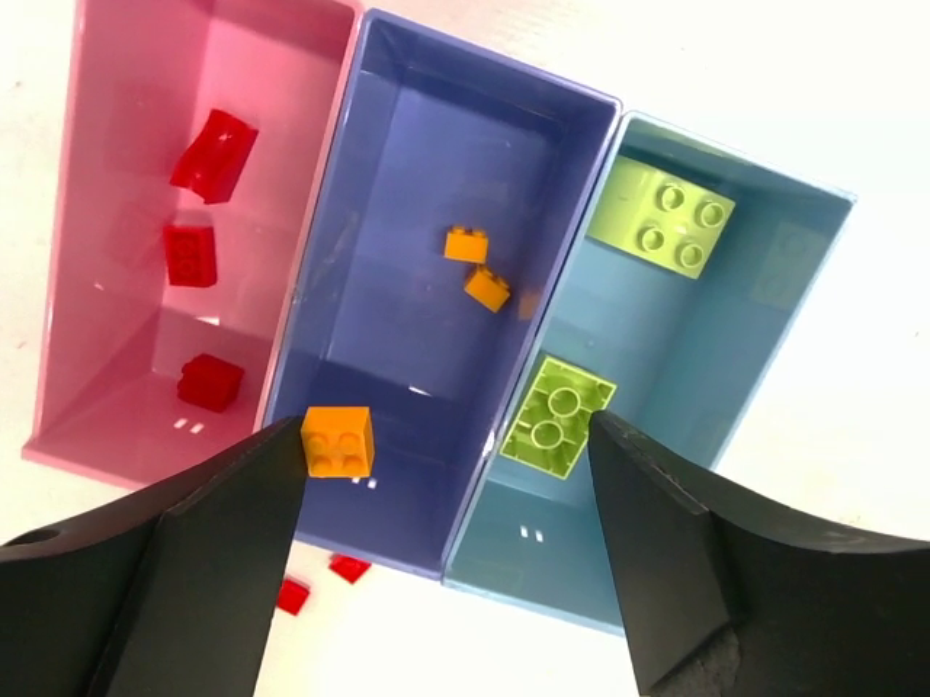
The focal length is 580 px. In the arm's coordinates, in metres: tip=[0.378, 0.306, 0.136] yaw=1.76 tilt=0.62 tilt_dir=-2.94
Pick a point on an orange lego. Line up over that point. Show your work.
Orange lego: pixel (337, 436)
Spot straight below the gripper: (457, 337)
Error right in the image ≈ -0.027 m
Error up in the image ≈ 0.000 m
Image right, in the arm's axes = (cos(yaw), sin(yaw)) = (cos(1.76), sin(1.76)) = (-0.188, 0.982)
Image up, in the arm's axes = (-sin(yaw), cos(yaw)) = (-0.982, -0.188)
Move = error right × image right + error up × image up = -0.027 × (-0.188, 0.982) + 0.000 × (-0.982, -0.188) = (0.005, -0.027) m
New position = tip + move = (0.378, 0.306) + (0.005, -0.027) = (0.383, 0.279) m
Length of the move = √(0.005² + (-0.027)²) = 0.027 m
Lined up already (within 0.02 m)? 0.027 ≥ 0.02, so no
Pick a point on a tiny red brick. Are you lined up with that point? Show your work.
Tiny red brick: pixel (350, 569)
Spot straight below the gripper: (457, 337)
Error right in the image ≈ -0.056 m
Error up in the image ≈ -0.121 m
Image right, in the arm's axes = (cos(yaw), sin(yaw)) = (cos(1.76), sin(1.76)) = (-0.188, 0.982)
Image up, in the arm's axes = (-sin(yaw), cos(yaw)) = (-0.982, -0.188)
Move = error right × image right + error up × image up = -0.056 × (-0.188, 0.982) + (-0.121) × (-0.982, -0.188) = (0.129, -0.032) m
New position = tip + move = (0.378, 0.306) + (0.129, -0.032) = (0.507, 0.274) m
Length of the move = √(0.129² + (-0.032)²) = 0.133 m
Lined up (within 0.02 m)? 0.133 ≥ 0.02, so no
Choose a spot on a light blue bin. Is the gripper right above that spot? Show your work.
Light blue bin: pixel (686, 347)
Spot straight below the gripper: (457, 337)
Error right in the image ≈ 0.094 m
Error up in the image ≈ -0.002 m
Image right, in the arm's axes = (cos(yaw), sin(yaw)) = (cos(1.76), sin(1.76)) = (-0.188, 0.982)
Image up, in the arm's axes = (-sin(yaw), cos(yaw)) = (-0.982, -0.188)
Move = error right × image right + error up × image up = 0.094 × (-0.188, 0.982) + (-0.002) × (-0.982, -0.188) = (-0.016, 0.093) m
New position = tip + move = (0.378, 0.306) + (-0.016, 0.093) = (0.362, 0.399) m
Length of the move = √((-0.016)² + 0.093²) = 0.094 m
Lined up (within 0.02 m)? 0.094 ≥ 0.02, so no
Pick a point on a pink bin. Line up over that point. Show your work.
Pink bin: pixel (153, 61)
Spot straight below the gripper: (457, 337)
Error right in the image ≈ -0.097 m
Error up in the image ≈ 0.103 m
Image right, in the arm's axes = (cos(yaw), sin(yaw)) = (cos(1.76), sin(1.76)) = (-0.188, 0.982)
Image up, in the arm's axes = (-sin(yaw), cos(yaw)) = (-0.982, -0.188)
Move = error right × image right + error up × image up = -0.097 × (-0.188, 0.982) + 0.103 × (-0.982, -0.188) = (-0.083, -0.115) m
New position = tip + move = (0.378, 0.306) + (-0.083, -0.115) = (0.295, 0.191) m
Length of the move = √((-0.083)² + (-0.115)²) = 0.142 m
Lined up already (within 0.02 m)? 0.142 ≥ 0.02, so no
